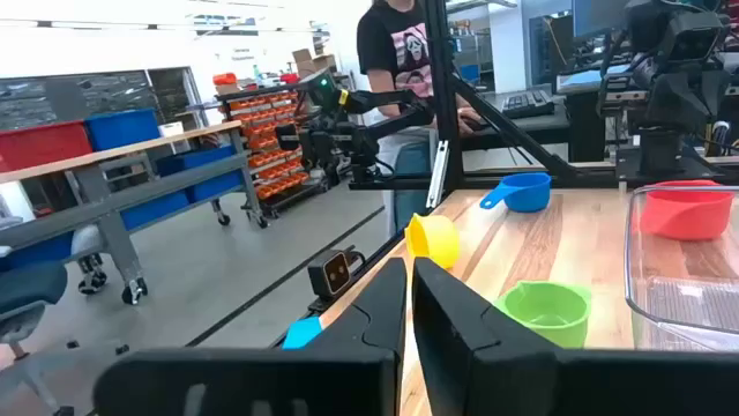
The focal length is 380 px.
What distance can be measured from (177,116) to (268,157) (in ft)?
3.304

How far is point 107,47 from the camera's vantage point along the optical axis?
140.78 inches

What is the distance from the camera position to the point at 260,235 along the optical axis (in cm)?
351.5

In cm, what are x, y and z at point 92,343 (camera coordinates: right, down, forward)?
(-167.0, 79.8, 220.6)

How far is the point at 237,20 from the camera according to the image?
444.8 centimetres

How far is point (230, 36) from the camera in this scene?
439.5cm

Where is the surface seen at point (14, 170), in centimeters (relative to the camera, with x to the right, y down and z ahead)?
(-173.7, -19.1, 179.5)

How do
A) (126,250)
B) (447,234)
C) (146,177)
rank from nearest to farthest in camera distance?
(447,234) → (126,250) → (146,177)

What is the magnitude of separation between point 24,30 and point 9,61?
308 mm

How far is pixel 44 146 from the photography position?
1.910 metres

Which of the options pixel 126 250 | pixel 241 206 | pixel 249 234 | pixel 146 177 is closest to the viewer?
pixel 126 250

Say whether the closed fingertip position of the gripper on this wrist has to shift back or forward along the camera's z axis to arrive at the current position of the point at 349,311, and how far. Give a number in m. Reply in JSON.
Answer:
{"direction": "back", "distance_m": 0.038}

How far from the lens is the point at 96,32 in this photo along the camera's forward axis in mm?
3508

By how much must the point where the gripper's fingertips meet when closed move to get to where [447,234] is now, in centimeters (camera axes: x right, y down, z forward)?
(8.5, 1.2, 36.9)

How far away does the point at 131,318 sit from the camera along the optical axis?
7.898ft

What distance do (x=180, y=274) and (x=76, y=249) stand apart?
29.60 inches

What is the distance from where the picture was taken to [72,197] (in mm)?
2456

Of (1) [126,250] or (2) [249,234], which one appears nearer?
(1) [126,250]

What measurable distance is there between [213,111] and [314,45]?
170.9 cm

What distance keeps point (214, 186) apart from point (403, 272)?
3.555 meters

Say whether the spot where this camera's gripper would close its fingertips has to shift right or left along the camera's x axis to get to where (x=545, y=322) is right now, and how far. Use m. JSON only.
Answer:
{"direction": "right", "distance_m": 0.150}

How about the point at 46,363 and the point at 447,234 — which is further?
the point at 46,363

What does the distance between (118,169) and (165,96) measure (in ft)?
4.653

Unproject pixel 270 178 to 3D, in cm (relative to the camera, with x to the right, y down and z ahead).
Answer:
(-109.5, -33.7, 401.6)

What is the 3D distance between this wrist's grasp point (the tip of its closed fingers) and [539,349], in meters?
0.054

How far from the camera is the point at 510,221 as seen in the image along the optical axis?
1.997 feet

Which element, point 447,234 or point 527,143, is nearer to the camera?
point 447,234
